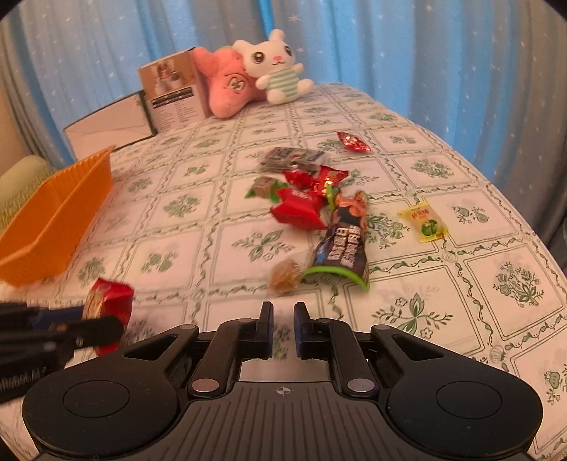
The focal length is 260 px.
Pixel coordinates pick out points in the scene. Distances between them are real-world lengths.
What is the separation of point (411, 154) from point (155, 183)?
0.365m

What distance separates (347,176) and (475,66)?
0.779 metres

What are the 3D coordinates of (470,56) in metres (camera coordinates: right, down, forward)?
(0.585, -0.588, 0.506)

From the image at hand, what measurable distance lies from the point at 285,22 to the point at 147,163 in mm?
546

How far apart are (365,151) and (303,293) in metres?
0.225

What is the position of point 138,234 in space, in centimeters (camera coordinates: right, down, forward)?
(-16.6, -1.2, 27.4)

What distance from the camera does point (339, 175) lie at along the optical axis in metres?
0.260

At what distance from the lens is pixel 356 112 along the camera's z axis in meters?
0.428

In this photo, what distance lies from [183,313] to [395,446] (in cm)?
18.2

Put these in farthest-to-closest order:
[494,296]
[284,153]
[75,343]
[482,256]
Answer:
[284,153]
[482,256]
[494,296]
[75,343]

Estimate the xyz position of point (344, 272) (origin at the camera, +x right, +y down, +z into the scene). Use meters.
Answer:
(0.040, 0.018, 0.169)

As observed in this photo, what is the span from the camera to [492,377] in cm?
4.8

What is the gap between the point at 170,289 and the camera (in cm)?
20.7

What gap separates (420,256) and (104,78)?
3.977ft

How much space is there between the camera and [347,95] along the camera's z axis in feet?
1.740

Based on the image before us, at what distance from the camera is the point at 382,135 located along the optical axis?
351 millimetres

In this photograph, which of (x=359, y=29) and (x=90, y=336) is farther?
(x=359, y=29)

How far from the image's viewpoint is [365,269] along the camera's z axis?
0.176m

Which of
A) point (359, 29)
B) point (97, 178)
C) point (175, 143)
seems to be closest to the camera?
point (97, 178)

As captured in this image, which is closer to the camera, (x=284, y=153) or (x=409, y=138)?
(x=284, y=153)

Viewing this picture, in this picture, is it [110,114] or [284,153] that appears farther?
[110,114]

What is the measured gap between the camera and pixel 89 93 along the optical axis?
792 millimetres

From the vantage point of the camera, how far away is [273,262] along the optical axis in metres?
0.211
